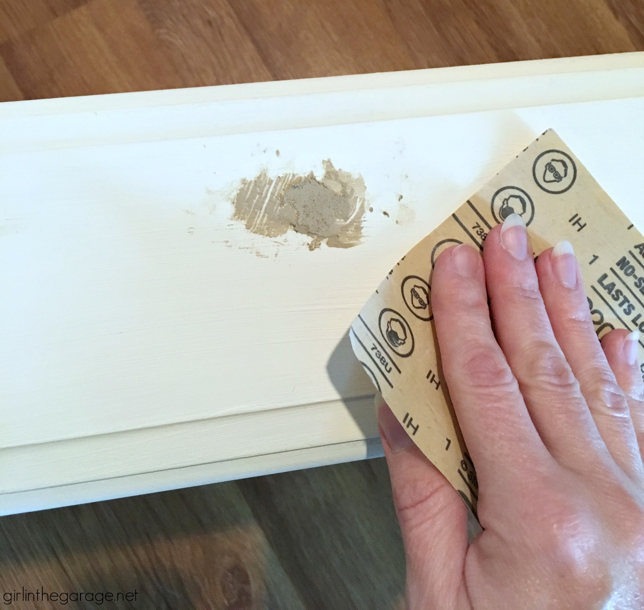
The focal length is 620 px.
The object referred to as the beige filler smear at pixel column 305, row 206 is roughly thirty-nine millimetres long.
The beige filler smear at pixel column 305, row 206 is at a depth of one hundred eighty-four millimetres.
